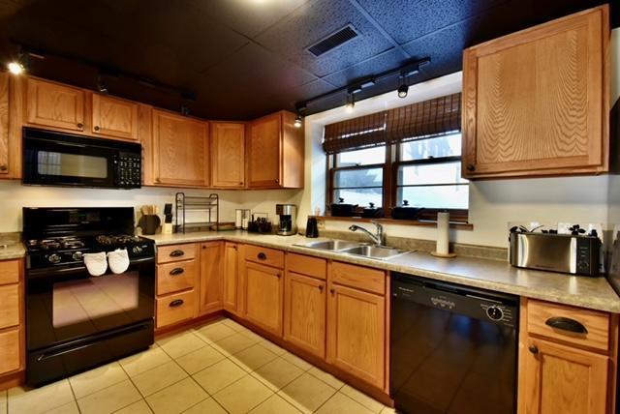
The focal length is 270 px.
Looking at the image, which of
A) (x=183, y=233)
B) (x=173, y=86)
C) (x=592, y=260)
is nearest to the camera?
(x=592, y=260)

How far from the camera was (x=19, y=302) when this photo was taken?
5.90 ft

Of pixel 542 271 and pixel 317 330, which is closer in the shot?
pixel 542 271

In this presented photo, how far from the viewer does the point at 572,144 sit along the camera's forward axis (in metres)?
1.35

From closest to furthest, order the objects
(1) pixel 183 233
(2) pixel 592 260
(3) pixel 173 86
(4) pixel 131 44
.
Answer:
(2) pixel 592 260 → (4) pixel 131 44 → (3) pixel 173 86 → (1) pixel 183 233

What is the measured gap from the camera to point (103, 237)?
2455 mm

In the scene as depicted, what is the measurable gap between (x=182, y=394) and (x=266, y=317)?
826 millimetres

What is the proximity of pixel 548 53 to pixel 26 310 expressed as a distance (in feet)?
11.4

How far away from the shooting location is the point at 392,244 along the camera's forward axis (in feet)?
7.52

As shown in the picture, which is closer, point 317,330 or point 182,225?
point 317,330

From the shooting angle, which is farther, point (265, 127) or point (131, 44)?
point (265, 127)

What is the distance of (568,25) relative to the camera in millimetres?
1356

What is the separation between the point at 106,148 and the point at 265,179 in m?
1.48

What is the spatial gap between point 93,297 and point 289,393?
62.9 inches

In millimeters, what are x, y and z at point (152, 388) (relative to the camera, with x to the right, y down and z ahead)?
(-1056, 1219, 1824)

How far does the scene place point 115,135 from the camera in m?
2.48

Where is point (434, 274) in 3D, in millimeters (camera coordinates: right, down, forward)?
(666, 360, 1454)

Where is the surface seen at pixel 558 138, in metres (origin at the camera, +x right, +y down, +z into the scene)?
(1.26, -0.35, 1.38)

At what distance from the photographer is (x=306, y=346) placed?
6.92ft

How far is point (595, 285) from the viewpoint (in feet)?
4.02

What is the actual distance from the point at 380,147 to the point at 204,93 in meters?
1.70

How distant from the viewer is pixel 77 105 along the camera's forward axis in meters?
2.27

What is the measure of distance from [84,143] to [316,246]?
2185mm
